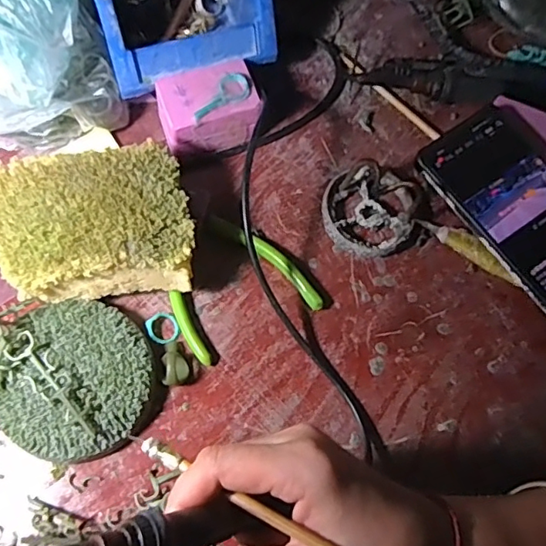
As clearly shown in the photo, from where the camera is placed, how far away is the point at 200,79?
0.410m

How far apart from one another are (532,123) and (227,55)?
236 millimetres

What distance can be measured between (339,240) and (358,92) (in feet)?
0.436

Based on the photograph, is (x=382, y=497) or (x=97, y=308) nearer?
(x=382, y=497)

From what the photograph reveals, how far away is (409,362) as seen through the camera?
0.380m

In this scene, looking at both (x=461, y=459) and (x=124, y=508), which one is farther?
(x=461, y=459)

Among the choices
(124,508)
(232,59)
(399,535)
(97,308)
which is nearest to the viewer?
(399,535)

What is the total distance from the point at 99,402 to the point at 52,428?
3.3 centimetres

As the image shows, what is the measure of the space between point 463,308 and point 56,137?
0.323 meters

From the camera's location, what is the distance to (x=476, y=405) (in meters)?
0.375

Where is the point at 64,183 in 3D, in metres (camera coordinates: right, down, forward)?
(-0.136, -0.056, 0.349)

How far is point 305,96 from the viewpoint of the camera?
0.462 meters

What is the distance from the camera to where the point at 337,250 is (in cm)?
40.9

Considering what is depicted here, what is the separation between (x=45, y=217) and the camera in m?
0.340

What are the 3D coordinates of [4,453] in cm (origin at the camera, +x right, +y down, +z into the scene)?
(-17.5, 11.8, 32.0)

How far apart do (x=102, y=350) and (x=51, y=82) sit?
18.1cm

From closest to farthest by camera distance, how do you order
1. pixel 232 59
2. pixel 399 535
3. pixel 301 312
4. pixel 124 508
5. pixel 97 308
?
pixel 399 535 → pixel 124 508 → pixel 97 308 → pixel 301 312 → pixel 232 59

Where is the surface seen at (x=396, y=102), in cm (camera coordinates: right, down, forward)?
(9.6, -13.1, 46.7)

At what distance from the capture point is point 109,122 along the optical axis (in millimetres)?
408

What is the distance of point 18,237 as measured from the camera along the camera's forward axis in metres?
0.337

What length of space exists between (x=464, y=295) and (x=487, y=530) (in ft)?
0.613

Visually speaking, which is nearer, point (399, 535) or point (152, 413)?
point (399, 535)

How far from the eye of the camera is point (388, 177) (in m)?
0.429
